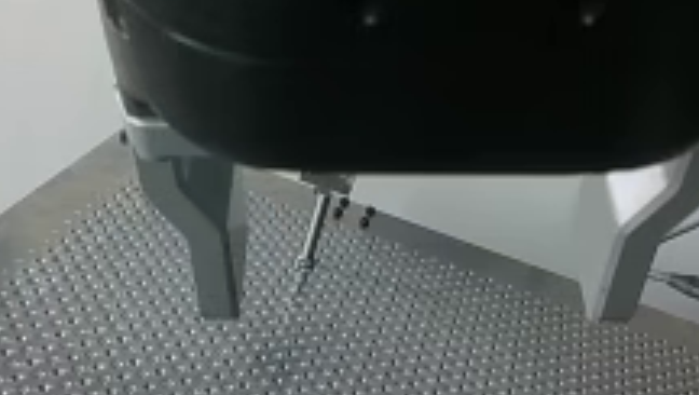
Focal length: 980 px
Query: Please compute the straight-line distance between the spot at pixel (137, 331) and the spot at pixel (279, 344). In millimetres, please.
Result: about 114 mm
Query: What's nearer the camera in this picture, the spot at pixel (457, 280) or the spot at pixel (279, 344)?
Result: the spot at pixel (279, 344)
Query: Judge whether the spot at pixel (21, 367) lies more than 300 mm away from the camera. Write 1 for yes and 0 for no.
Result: 1
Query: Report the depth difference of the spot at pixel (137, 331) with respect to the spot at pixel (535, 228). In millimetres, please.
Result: about -759 mm
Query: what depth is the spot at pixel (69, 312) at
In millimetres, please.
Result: about 749 mm
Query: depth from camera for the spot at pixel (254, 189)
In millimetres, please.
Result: about 1017 mm
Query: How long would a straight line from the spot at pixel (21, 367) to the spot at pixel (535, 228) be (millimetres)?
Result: about 979 mm
